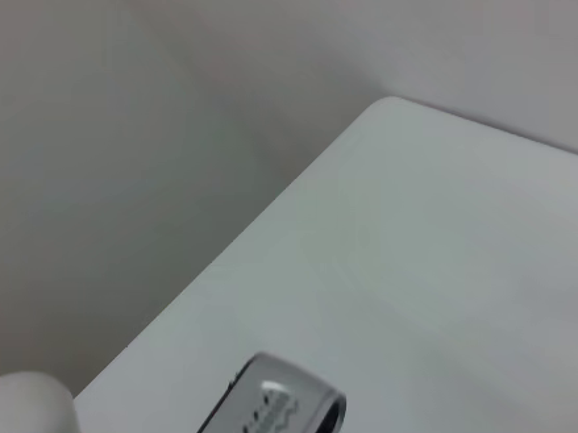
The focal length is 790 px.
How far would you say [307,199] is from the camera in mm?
834

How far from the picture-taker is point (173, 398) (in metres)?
0.742

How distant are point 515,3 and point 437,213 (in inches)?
8.44

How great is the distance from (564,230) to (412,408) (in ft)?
0.579

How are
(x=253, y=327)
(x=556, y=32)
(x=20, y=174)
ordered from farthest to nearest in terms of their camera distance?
1. (x=20, y=174)
2. (x=253, y=327)
3. (x=556, y=32)

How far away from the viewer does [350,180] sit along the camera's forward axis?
0.809m

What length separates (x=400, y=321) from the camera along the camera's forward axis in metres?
0.634

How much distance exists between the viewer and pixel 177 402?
73.4 cm

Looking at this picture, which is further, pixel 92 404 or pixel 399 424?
pixel 92 404

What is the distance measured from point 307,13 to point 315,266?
0.947 feet

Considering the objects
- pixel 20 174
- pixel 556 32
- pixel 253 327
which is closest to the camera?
pixel 556 32

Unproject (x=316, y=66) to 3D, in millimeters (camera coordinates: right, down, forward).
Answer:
(34, -186, 994)

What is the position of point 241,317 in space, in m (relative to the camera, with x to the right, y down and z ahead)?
(-0.046, 0.097, 0.762)

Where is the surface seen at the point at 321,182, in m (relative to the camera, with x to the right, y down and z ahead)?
(0.035, -0.036, 0.839)

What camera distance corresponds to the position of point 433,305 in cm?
62.5

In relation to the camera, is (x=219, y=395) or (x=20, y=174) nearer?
(x=219, y=395)

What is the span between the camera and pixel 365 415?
591 millimetres

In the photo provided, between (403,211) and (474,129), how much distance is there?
0.341 ft

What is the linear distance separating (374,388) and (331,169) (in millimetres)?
304

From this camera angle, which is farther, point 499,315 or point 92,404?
point 92,404

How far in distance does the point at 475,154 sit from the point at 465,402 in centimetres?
25.7

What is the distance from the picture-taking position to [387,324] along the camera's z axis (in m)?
0.640

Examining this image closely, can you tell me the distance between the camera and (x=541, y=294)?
0.571 metres
